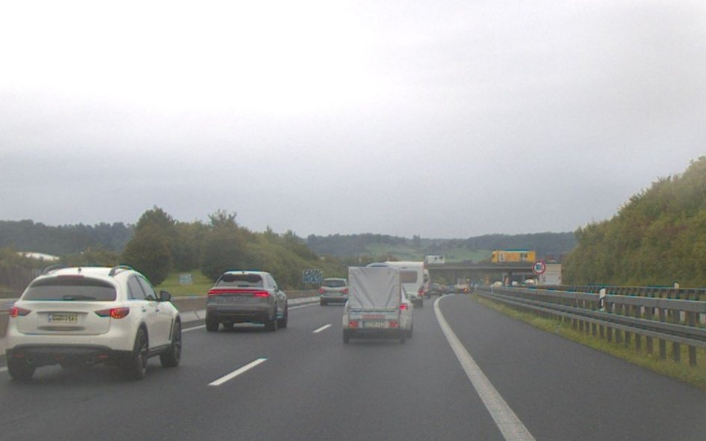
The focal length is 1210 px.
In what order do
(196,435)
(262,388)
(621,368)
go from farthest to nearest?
(621,368), (262,388), (196,435)

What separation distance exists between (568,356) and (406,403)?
9.94 metres

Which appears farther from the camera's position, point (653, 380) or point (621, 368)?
point (621, 368)

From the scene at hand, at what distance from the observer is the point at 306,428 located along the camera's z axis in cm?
1236

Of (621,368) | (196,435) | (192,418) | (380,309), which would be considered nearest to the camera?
(196,435)

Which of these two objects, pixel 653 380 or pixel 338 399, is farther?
pixel 653 380

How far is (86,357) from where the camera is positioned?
17.1 m

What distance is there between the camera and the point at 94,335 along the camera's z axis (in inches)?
678

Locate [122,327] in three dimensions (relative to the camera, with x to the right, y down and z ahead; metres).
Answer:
(-3.28, 1.46, 17.38)

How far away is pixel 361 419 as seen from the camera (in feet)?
43.0

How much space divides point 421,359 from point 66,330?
806 centimetres

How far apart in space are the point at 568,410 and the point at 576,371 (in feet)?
21.0

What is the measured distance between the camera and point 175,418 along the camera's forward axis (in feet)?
44.0

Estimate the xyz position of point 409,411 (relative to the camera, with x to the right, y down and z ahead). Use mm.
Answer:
(652, 2092, 13805)

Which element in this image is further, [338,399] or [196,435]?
[338,399]

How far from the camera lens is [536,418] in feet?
43.3

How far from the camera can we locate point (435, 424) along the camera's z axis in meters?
12.4

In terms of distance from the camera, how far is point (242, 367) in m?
20.7

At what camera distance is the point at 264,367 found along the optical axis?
20.8 metres

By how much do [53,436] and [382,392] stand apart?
5.48 metres

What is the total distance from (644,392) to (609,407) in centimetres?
195

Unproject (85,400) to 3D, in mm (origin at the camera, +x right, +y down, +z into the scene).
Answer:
(-3336, 2142, 15241)

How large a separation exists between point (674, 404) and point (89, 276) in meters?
8.50
